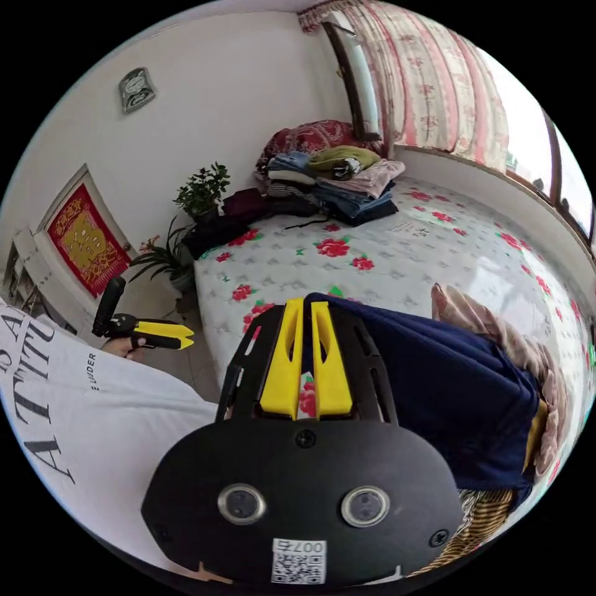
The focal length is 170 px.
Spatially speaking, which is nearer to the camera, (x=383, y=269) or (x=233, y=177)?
(x=383, y=269)

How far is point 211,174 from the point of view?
3.108 feet

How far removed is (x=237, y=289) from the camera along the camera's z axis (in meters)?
0.64

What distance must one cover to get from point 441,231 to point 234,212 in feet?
3.85

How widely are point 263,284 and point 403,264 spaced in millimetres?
532

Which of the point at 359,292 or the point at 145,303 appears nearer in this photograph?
the point at 359,292

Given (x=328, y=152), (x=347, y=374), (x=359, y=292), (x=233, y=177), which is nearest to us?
(x=347, y=374)

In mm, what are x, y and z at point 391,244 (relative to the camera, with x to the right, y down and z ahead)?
(398, -255, 670)

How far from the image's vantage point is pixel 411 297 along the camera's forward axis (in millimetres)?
478

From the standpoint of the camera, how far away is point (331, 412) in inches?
2.28

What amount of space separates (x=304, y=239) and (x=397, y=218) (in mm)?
560

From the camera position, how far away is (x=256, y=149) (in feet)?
4.17

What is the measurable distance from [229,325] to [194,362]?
125.4 centimetres

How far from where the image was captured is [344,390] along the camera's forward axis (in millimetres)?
63

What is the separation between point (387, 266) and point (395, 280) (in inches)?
3.26

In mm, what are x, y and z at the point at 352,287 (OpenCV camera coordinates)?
(173, -53, 547)

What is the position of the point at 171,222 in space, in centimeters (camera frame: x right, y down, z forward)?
(-108.0, -69.0, 115.8)

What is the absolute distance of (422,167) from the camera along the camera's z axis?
1.15 metres

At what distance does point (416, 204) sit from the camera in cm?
93.7

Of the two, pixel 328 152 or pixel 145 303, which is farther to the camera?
pixel 145 303

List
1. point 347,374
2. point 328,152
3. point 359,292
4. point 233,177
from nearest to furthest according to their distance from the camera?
point 347,374, point 359,292, point 328,152, point 233,177

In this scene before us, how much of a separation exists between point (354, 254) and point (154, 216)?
64.52 inches

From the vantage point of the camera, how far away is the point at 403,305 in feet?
1.52
